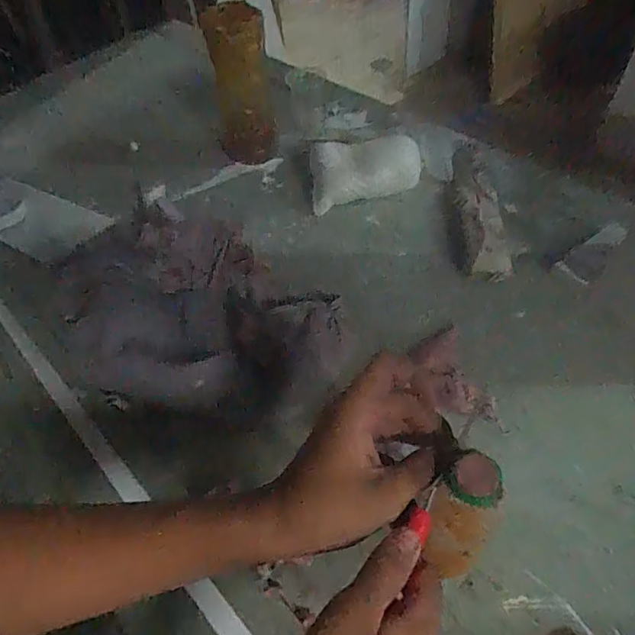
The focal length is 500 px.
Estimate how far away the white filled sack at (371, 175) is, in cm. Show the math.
Edge pixels: (311, 180), (421, 168)
True size ≈ 17.3 cm
Size in pixels = √((421 - 311)² + (180 - 168)²) = 111 px
Depth = focal length × true size / size in pixels = 500 × 17.3 / 111 = 77.9 cm
